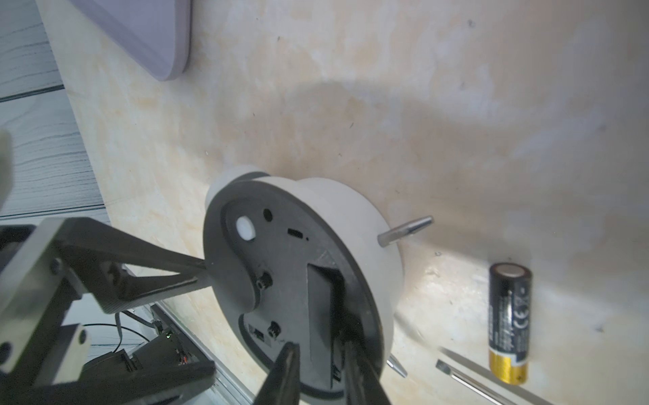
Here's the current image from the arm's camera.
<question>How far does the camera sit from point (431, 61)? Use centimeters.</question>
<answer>The camera is 9.3cm from point (431, 61).</answer>
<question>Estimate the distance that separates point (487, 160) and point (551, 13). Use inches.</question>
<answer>Around 1.7in.</answer>
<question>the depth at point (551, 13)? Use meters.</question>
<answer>Approximately 0.071m.</answer>
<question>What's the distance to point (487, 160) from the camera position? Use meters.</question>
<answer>It's 0.092m away.</answer>
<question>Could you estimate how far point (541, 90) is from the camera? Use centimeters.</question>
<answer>Depth: 7.7cm.</answer>
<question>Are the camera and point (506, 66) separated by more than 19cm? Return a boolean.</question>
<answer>False</answer>
